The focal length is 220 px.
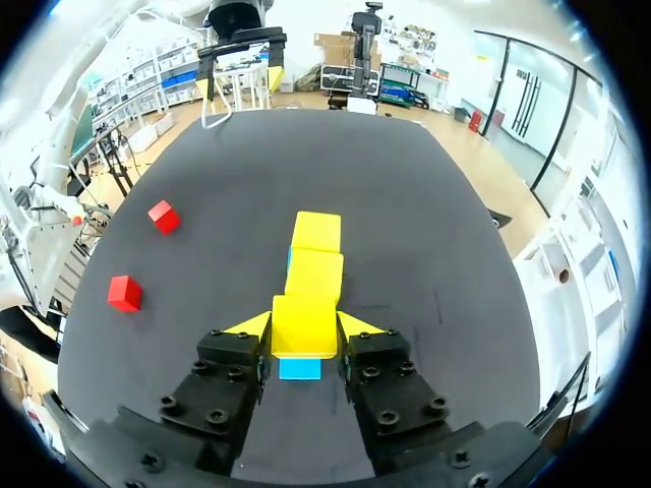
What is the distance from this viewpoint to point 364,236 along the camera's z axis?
246 mm

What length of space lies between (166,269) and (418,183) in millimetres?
384

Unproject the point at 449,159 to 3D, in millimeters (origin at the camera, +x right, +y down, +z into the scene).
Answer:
(301, -172, 383)

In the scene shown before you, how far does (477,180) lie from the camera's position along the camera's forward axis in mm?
1697

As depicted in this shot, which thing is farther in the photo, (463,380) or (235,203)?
(235,203)

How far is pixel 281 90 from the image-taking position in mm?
3060

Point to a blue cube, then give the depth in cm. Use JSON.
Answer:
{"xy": [299, 368], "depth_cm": 13.2}

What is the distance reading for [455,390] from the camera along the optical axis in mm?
131

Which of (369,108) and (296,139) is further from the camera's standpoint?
(369,108)

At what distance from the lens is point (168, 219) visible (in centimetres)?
23.5

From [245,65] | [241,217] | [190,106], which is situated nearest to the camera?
[241,217]

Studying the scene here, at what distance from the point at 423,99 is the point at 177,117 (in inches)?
167.18

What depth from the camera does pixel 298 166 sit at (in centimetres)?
33.2

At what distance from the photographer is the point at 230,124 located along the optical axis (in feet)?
1.490

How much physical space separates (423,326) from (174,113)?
170.00 inches

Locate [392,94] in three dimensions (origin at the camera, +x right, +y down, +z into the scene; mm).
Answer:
(1343, -2425, 2870)

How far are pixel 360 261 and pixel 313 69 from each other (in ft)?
12.832

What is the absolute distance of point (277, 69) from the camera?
22.0cm
